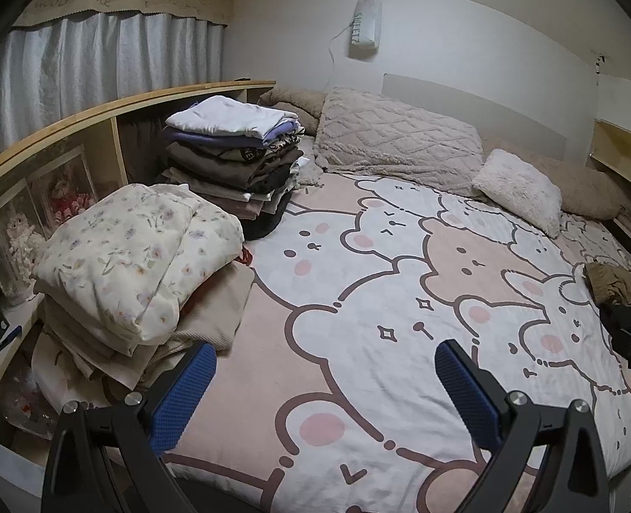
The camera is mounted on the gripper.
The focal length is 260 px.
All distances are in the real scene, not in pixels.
Point (314, 173) and point (377, 189) are 205 mm apart.
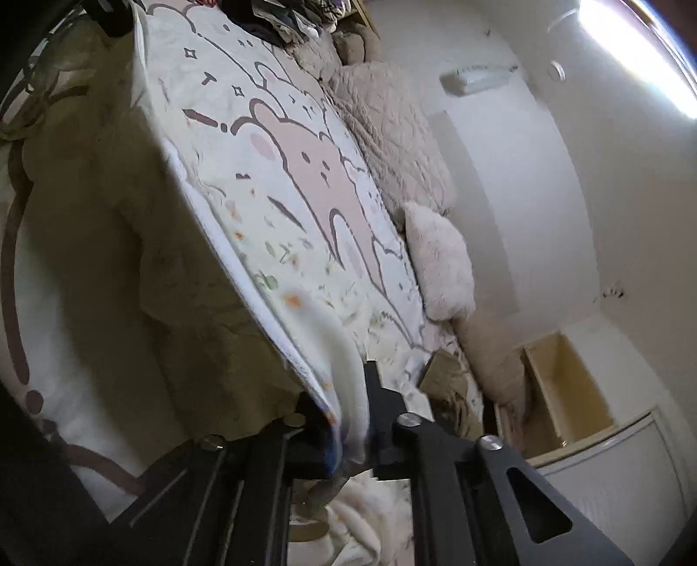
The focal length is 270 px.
Point (537, 303) and point (450, 163) are 924 mm apart.
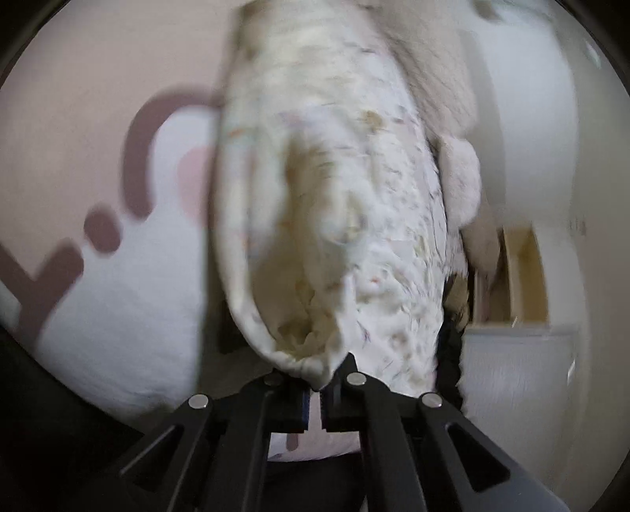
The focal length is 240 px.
Point (247, 117) and point (371, 84) are 329 mm apart.
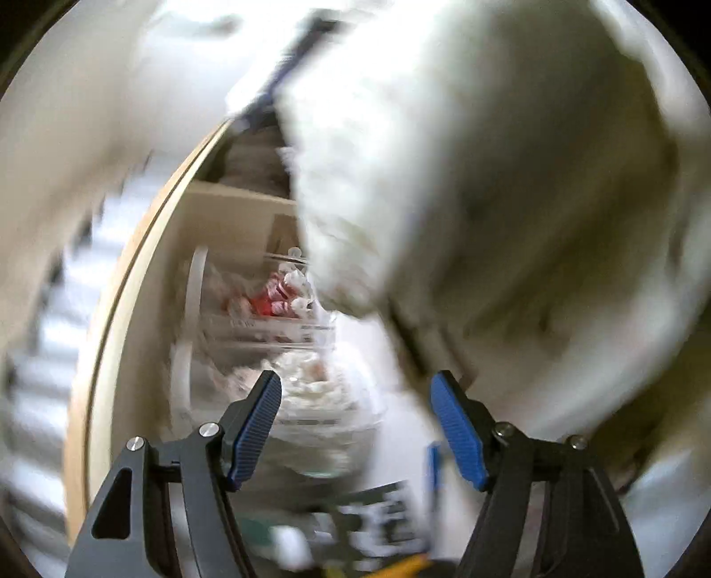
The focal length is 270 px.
Point (243, 313) and point (133, 189) are 880 mm apart.
